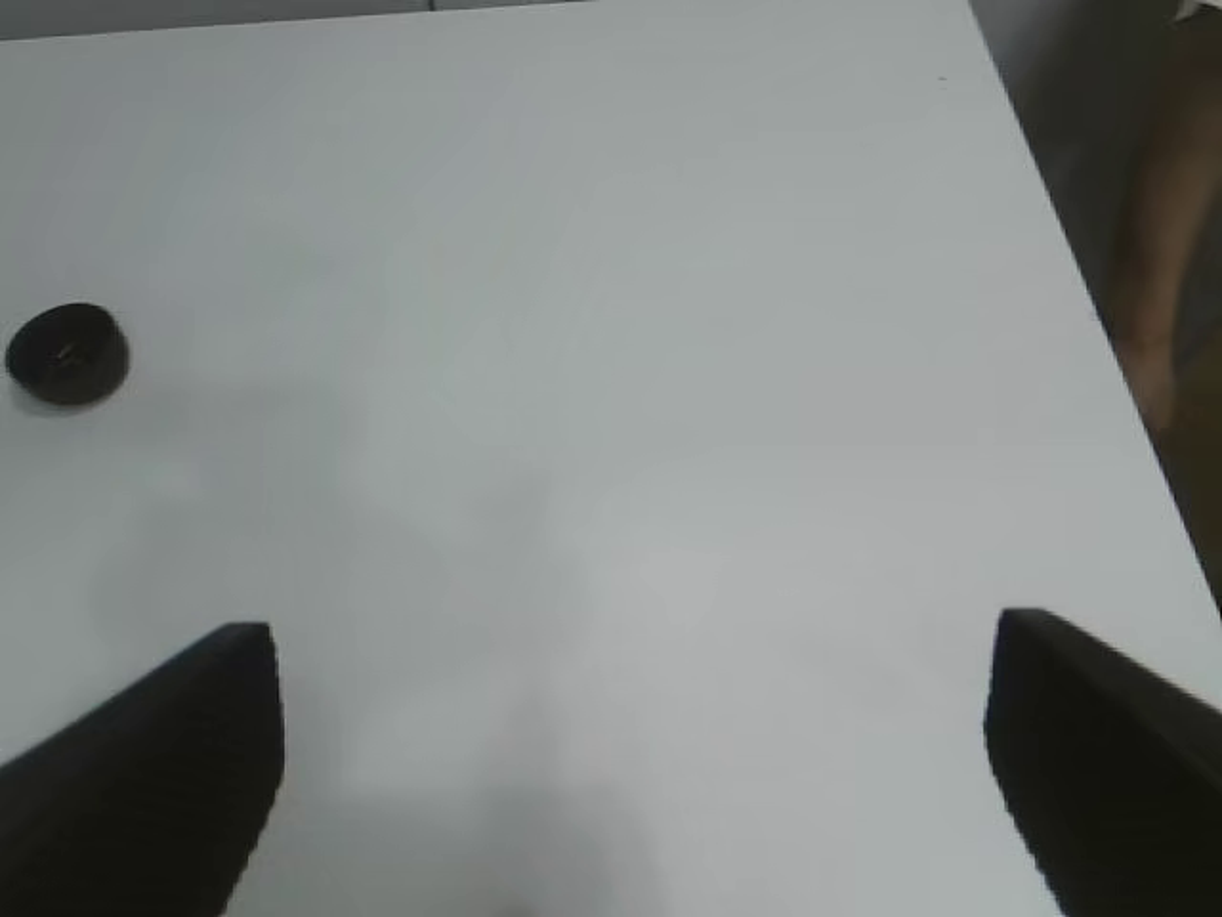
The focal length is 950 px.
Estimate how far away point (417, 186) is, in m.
0.503
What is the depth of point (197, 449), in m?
0.413
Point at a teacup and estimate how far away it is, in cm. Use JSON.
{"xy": [67, 352], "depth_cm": 41.6}
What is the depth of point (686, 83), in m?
0.551
